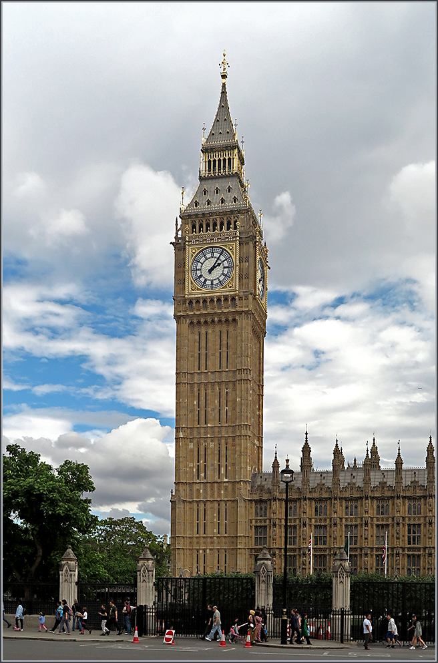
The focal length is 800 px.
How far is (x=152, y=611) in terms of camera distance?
33.4 m

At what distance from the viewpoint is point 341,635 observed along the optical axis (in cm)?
3259

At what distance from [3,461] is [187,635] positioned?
588 inches

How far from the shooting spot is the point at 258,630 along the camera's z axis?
101ft

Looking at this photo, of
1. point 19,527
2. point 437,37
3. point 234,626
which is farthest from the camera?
point 19,527

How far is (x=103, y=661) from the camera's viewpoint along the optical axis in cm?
2162

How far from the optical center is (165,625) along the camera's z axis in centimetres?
3391

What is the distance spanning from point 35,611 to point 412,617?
1715 cm

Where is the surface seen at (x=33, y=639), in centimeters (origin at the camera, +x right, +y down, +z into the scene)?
(-704, 1169, 3041)

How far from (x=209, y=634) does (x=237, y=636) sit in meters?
1.12

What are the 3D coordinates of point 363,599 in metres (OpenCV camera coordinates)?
(5.97, 11.08, 33.03)

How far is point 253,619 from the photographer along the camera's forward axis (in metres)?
31.0

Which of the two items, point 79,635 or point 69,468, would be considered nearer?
point 79,635

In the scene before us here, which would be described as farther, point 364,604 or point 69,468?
point 69,468

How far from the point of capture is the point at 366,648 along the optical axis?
1188 inches

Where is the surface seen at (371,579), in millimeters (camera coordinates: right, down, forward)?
(11616, 18911, 60938)

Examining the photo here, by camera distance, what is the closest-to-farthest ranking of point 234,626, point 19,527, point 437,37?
point 437,37
point 234,626
point 19,527

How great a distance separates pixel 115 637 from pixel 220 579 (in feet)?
15.9

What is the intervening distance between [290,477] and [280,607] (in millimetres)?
7962

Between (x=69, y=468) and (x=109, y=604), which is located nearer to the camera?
(x=109, y=604)

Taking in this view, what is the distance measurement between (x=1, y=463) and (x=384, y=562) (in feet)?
203

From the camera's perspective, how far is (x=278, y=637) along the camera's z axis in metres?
34.1

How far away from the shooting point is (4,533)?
1663 inches
